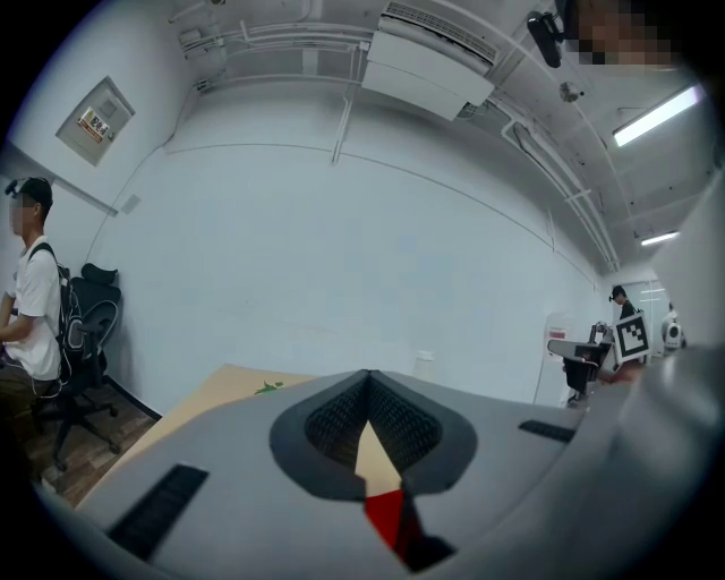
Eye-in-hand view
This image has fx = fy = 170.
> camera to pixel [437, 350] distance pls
99.4 centimetres, roughly.
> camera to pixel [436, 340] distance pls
99.9 centimetres, roughly.
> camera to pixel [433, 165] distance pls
115.5 centimetres, roughly.
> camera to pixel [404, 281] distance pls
99.2 centimetres, roughly.
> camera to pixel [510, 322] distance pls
116.1 centimetres, roughly.
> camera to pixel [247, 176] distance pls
85.7 centimetres, roughly.
